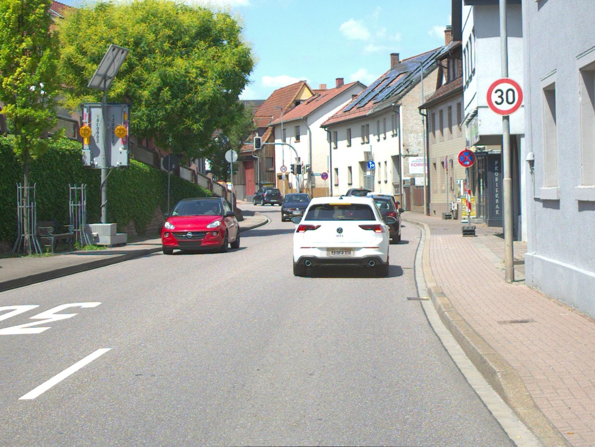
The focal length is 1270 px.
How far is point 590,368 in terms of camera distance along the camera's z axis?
401 inches

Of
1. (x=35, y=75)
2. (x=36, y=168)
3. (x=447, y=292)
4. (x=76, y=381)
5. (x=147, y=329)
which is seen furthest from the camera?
(x=36, y=168)

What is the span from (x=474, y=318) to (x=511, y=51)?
22421 millimetres

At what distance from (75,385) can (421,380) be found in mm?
2874

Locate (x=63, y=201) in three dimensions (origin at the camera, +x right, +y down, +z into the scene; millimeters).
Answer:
(-6328, -585, 34564)

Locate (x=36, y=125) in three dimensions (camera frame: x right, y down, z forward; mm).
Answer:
(-6260, -2330, 30582)

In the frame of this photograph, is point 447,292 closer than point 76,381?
No

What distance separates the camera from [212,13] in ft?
155

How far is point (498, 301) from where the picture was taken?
16.0 m

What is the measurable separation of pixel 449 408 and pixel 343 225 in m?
13.1

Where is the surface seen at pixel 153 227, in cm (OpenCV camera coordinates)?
(-498, 15, 4423)

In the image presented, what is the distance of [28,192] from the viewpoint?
31.7 metres

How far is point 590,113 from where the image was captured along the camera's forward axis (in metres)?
14.2

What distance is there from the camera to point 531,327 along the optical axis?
1311cm

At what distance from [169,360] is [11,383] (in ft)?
5.78

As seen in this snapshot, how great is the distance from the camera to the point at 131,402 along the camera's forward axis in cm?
953

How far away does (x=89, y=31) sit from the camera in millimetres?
46095

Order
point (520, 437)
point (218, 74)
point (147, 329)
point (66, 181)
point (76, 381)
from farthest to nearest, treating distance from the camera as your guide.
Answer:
point (218, 74)
point (66, 181)
point (147, 329)
point (76, 381)
point (520, 437)

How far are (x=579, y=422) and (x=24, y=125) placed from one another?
23.8 m

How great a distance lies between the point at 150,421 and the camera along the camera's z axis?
29.1 ft

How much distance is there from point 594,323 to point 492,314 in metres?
1.79

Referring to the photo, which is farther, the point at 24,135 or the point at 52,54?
the point at 24,135
